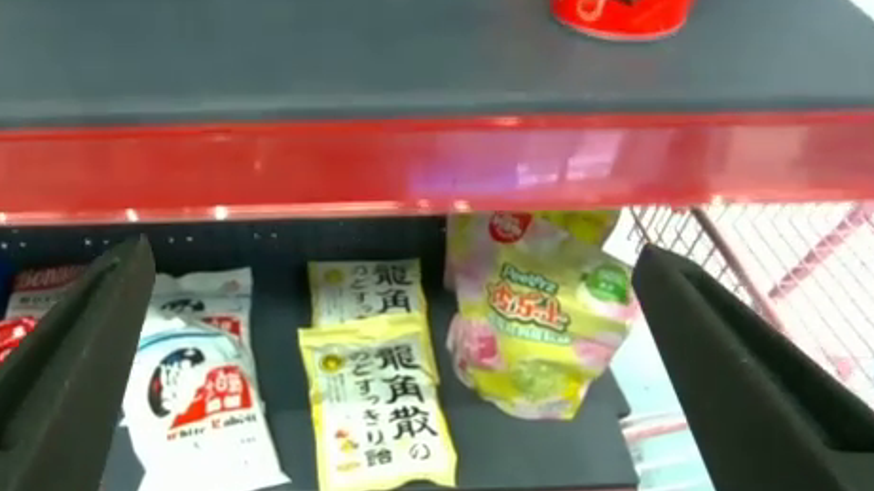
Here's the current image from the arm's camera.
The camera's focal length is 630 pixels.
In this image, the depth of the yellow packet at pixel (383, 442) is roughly 55.1 centimeters.
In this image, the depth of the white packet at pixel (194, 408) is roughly 54.4 centimeters.
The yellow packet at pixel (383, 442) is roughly 11.6 centimeters across.
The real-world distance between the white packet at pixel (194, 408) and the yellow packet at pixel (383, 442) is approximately 16.9 centimeters.
